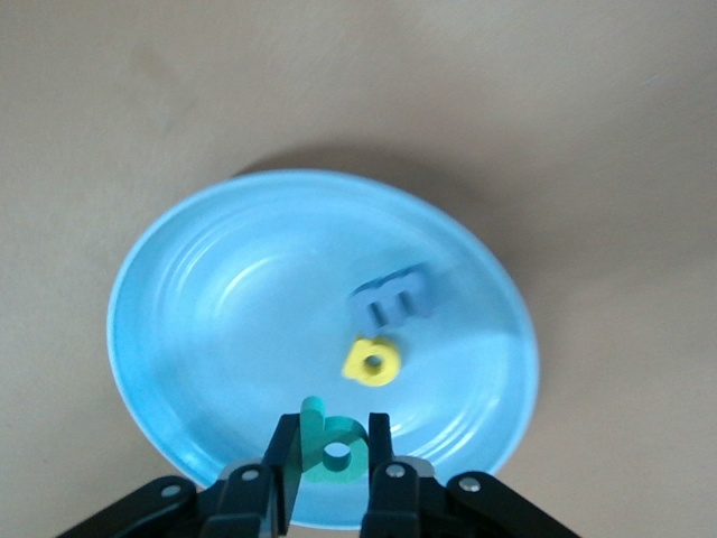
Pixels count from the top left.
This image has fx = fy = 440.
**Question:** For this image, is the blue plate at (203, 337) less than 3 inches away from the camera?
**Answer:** No.

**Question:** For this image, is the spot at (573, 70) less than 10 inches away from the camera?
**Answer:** Yes.

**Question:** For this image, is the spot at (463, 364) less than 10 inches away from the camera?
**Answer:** Yes.

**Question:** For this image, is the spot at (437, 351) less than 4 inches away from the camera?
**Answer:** No.

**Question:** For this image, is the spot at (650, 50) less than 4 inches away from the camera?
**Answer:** No.

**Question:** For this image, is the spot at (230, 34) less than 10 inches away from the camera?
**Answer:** Yes.

